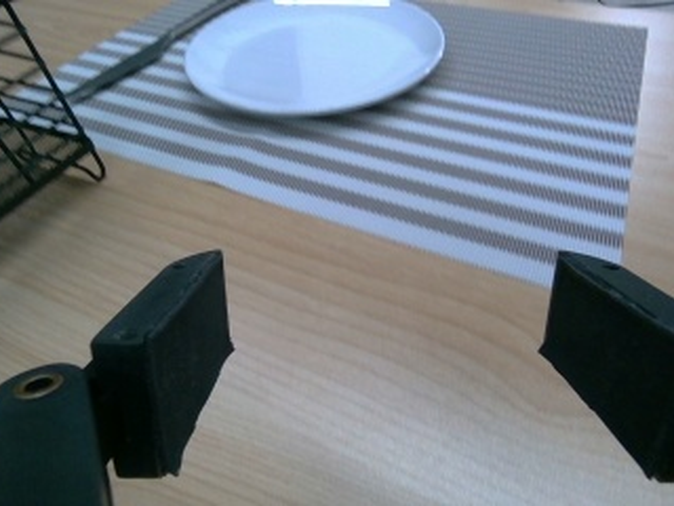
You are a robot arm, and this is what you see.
Q: What depth does the camera see point (437,150) at? I need it in mm. Roughly is fine. Tell me briefly.
A: Maybe 285 mm.
Q: What depth does the camera see point (500,197) at? I need it in mm. Roughly is fine. Tell me briefly.
A: Maybe 254 mm.
Q: What depth does the camera see point (239,256) at? I need it in mm. Roughly is fine. Tell me briefly.
A: Maybe 240 mm.
Q: What depth does the camera see point (483,93) at? I need it in mm. Roughly is fine. Tell me briefly.
A: Maybe 322 mm.
Q: What depth does the camera see point (468,473) at? I need it in mm. Roughly is fine. Tell me briefly.
A: Maybe 164 mm.
Q: What depth does the camera see point (635,144) at? I need it in mm. Roughly is fine. Tell me briefly.
A: Maybe 276 mm.
Q: What is the depth value of point (363,338)? I need it in mm. Roughly is fine. Answer in a sentence.
A: The depth is 203 mm.
Q: Estimate the distance that separates point (468,473) and point (483,93). I need it in mm. Roughly is fine. Answer in a sentence.
A: My estimate is 256 mm.
